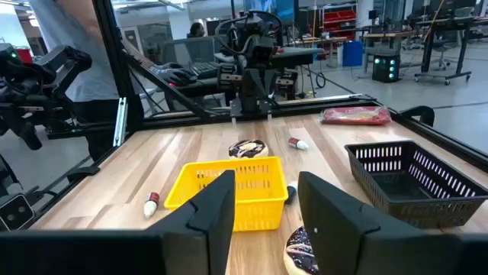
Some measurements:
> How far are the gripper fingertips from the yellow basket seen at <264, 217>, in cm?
about 20.8 centimetres
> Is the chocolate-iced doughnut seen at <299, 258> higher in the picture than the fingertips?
no
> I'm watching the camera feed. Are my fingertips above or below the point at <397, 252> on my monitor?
above
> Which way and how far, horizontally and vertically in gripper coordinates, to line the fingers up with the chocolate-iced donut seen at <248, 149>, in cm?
0.4 centimetres left, 13.8 centimetres down
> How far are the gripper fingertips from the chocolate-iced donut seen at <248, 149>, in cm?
about 38.4 centimetres
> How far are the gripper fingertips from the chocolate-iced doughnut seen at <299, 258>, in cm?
about 17.4 centimetres
